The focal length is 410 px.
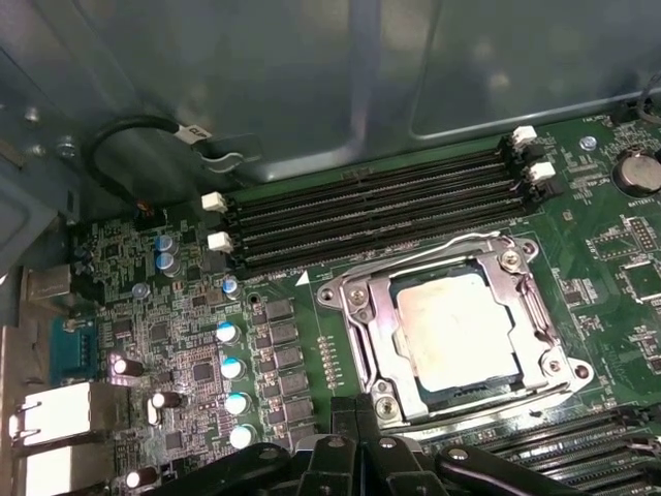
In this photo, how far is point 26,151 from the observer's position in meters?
0.14

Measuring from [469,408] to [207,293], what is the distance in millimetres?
120

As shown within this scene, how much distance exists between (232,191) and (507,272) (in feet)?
0.44

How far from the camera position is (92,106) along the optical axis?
0.457 ft

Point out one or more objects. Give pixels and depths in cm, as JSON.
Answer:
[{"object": "cpu cover", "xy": [364, 321], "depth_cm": 17.3}, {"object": "green motherboard", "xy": [301, 342], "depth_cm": 17.5}]

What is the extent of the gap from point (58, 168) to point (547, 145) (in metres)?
0.22

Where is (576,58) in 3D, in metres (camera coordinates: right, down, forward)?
(0.106, -0.083, 0.173)

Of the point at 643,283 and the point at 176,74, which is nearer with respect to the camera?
the point at 176,74

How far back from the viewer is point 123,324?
178 mm

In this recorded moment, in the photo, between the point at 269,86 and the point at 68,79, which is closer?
the point at 68,79

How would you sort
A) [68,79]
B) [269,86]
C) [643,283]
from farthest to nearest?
[643,283]
[269,86]
[68,79]

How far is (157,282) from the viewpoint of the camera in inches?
7.34

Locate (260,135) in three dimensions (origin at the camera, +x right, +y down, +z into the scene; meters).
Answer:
(-0.029, -0.051, 0.178)

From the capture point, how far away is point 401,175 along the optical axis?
7.82 inches

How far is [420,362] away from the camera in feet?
0.54

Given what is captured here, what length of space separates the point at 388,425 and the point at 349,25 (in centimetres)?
14.6

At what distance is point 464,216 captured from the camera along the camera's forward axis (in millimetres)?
191

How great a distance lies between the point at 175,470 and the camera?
15.7 cm
